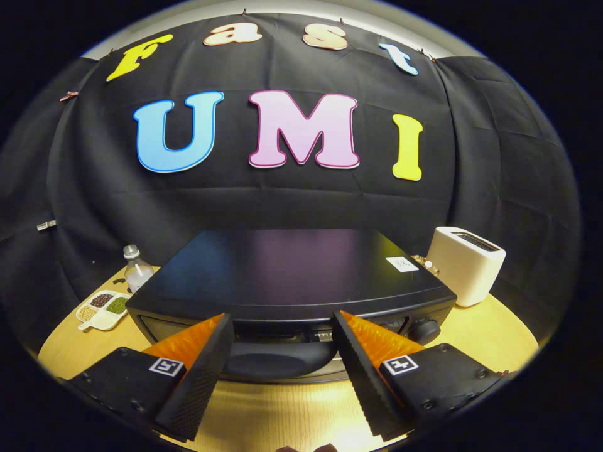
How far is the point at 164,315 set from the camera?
11.8cm

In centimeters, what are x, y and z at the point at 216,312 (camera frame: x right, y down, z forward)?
(-6.2, 7.3, 13.0)

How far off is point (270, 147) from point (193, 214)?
13.18 inches

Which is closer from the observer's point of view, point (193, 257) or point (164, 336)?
point (164, 336)

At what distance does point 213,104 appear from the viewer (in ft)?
1.646

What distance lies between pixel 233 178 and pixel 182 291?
0.501 meters

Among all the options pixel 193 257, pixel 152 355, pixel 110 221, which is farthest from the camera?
pixel 110 221

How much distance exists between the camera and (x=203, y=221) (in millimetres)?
590

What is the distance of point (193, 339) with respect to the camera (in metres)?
0.089

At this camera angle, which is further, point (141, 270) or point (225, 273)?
point (141, 270)

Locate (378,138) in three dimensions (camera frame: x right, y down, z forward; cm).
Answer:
(28.1, -35.8, 63.8)

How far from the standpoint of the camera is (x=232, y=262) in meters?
0.209

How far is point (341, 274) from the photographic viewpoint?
194mm

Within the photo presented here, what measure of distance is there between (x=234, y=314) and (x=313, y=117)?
2.162 feet

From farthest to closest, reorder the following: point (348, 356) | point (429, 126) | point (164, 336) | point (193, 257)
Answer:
1. point (429, 126)
2. point (193, 257)
3. point (164, 336)
4. point (348, 356)

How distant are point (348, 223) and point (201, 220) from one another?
48.2 cm

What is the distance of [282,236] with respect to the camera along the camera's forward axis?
286mm

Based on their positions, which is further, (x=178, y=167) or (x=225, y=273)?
(x=178, y=167)

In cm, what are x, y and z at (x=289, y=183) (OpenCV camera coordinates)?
(-3.4, -15.0, 62.0)

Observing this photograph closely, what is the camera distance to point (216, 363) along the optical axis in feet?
0.266

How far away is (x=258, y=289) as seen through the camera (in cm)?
16.5

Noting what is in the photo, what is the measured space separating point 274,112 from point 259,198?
0.325 meters

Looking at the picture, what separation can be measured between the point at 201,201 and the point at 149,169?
22.6 cm
